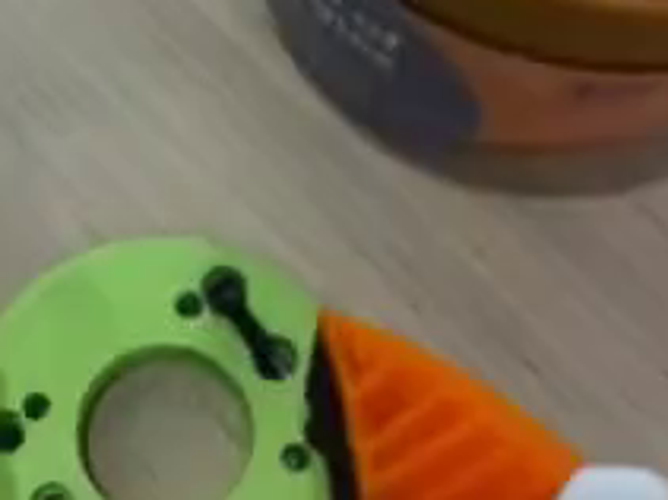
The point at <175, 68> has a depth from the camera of 0.288 metres.
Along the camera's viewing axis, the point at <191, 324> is 0.251 metres out.
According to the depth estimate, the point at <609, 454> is 0.279 metres from the camera.
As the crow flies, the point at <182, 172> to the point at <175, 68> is 0.027 metres.
